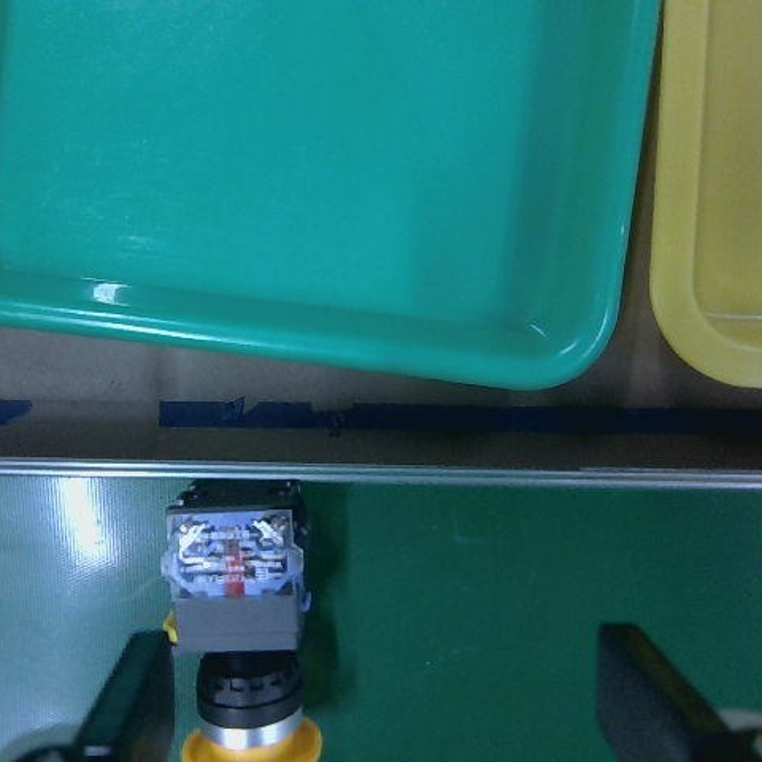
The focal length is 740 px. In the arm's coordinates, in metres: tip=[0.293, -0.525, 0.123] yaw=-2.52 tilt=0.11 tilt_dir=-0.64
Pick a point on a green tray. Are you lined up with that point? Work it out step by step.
Green tray: at (380, 186)
Spot straight below the gripper: (373, 576)
Gap right in the image ~ 0.007 m
Gap up in the image ~ 0.129 m
Image right, in the arm's axes = (cos(yaw), sin(yaw)) = (cos(-2.52), sin(-2.52)) = (-0.813, -0.582)
Image up, in the arm's axes = (-sin(yaw), cos(yaw)) = (0.582, -0.813)
Move = gap right * image right + gap up * image up = 0.007 * (-0.813, -0.582) + 0.129 * (0.582, -0.813) = (0.069, -0.109) m
Goal = tip + move = (0.293, -0.525) + (0.069, -0.109) = (0.362, -0.634) m
Length of the move = sqrt(0.069**2 + (-0.109)**2) = 0.129 m
Lined up (within 0.02 m)? 0.129 >= 0.02, so no
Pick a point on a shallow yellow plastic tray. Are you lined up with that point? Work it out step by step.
Shallow yellow plastic tray: at (740, 269)
Spot straight below the gripper: (373, 576)
Gap right in the image ~ 0.138 m
Gap up in the image ~ 0.095 m
Image right, in the arm's axes = (cos(yaw), sin(yaw)) = (cos(-2.52), sin(-2.52)) = (-0.813, -0.582)
Image up, in the arm's axes = (-sin(yaw), cos(yaw)) = (0.582, -0.813)
Move = gap right * image right + gap up * image up = 0.138 * (-0.813, -0.582) + 0.095 * (0.582, -0.813) = (-0.057, -0.158) m
Goal = tip + move = (0.293, -0.525) + (-0.057, -0.158) = (0.236, -0.683) m
Length of the move = sqrt((-0.057)**2 + (-0.158)**2) = 0.168 m
Lined up (within 0.02 m)? 0.168 >= 0.02, so no
